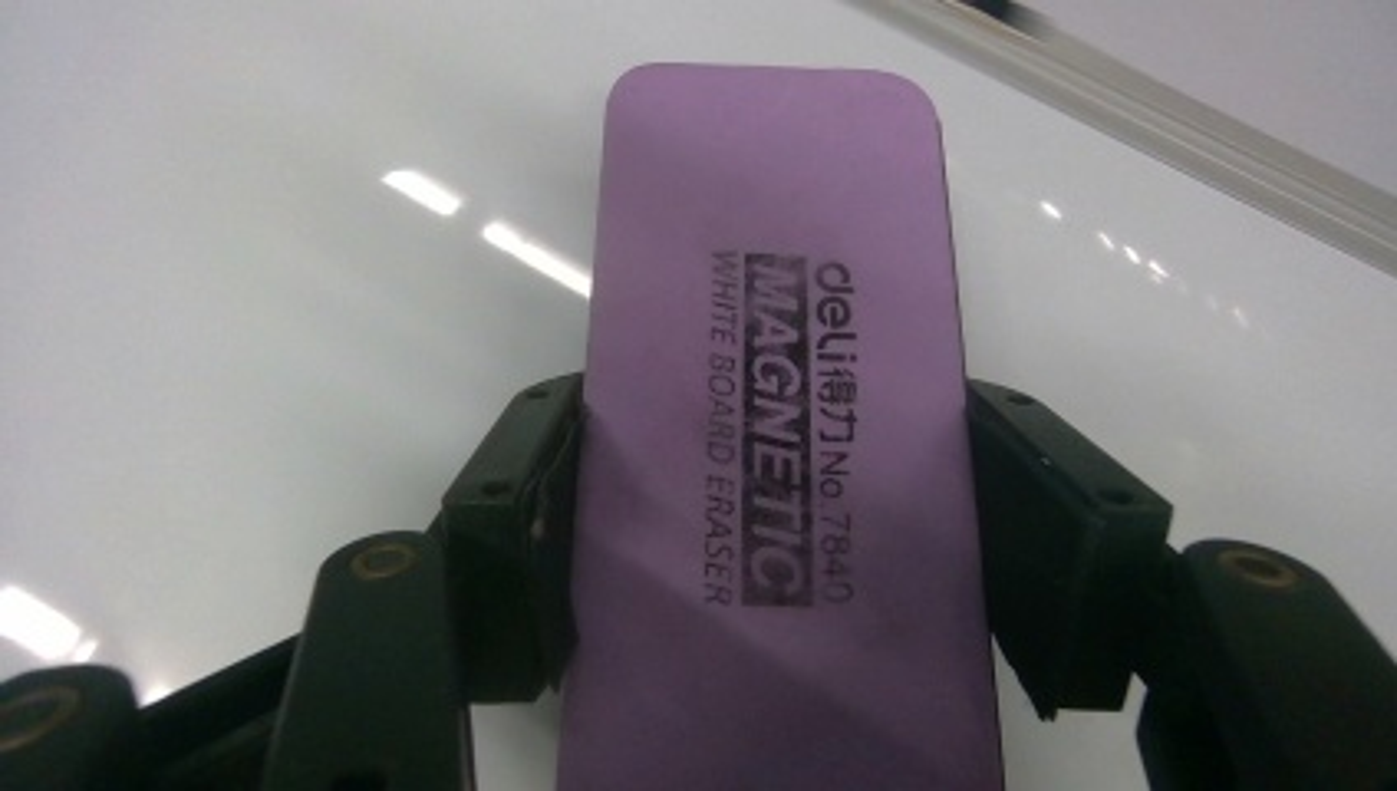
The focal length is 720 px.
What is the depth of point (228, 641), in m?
0.10
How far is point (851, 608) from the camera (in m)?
0.07
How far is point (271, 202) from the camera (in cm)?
12.6
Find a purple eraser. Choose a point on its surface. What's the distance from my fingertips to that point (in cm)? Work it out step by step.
Where the fingertips would meet: at (753, 436), depth ~ 11.2 cm
Purple eraser: at (779, 670), depth ~ 7.4 cm
Forward = object depth - fingertip depth = 7.4 - 11.2 = -3.8 cm
Right of the fingertips ~ 0.0 cm
Down from the fingertips ~ 2.2 cm
Distance = sqrt(forward**2 + right**2 + down**2) = sqrt((-3.8)**2 + 0.0**2 + 2.2**2) = 4.4 cm
